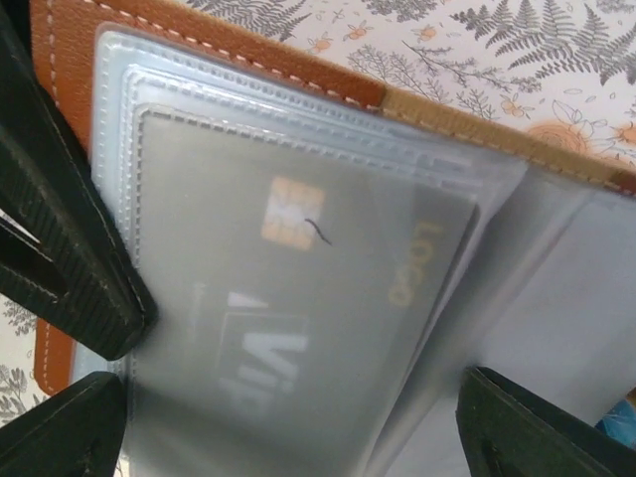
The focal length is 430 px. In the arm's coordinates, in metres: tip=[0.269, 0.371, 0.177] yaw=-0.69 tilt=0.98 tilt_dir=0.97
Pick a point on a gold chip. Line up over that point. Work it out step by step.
Gold chip: at (286, 221)
Spot straight below the gripper: (294, 394)
Error right in the image ≈ 0.005 m
Error up in the image ≈ 0.017 m
Image right, in the arm's axes = (cos(yaw), sin(yaw)) = (cos(-0.69), sin(-0.69)) = (0.771, -0.637)
Image up, in the arm's axes = (-sin(yaw), cos(yaw)) = (0.637, 0.771)
Move = error right × image right + error up × image up = 0.005 × (0.771, -0.637) + 0.017 × (0.637, 0.771) = (0.015, 0.010) m
Target = tip + move = (0.269, 0.371) + (0.015, 0.010) = (0.284, 0.381) m
Distance to move = √(0.015² + 0.010²) = 0.018 m
Lined up to begin with (within 0.02 m)? 0.018 < 0.02, so yes
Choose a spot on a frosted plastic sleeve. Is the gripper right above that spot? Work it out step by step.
Frosted plastic sleeve: at (161, 129)
Spot straight below the gripper: (294, 394)
Error right in the image ≈ -0.012 m
Error up in the image ≈ 0.029 m
Image right, in the arm's axes = (cos(yaw), sin(yaw)) = (cos(-0.69), sin(-0.69)) = (0.771, -0.637)
Image up, in the arm's axes = (-sin(yaw), cos(yaw)) = (0.637, 0.771)
Move = error right × image right + error up × image up = -0.012 × (0.771, -0.637) + 0.029 × (0.637, 0.771) = (0.009, 0.030) m
Target = tip + move = (0.269, 0.371) + (0.009, 0.030) = (0.278, 0.401) m
Distance to move = √(0.009² + 0.030²) = 0.031 m
Lined up (within 0.02 m)? 0.031 ≥ 0.02, so no
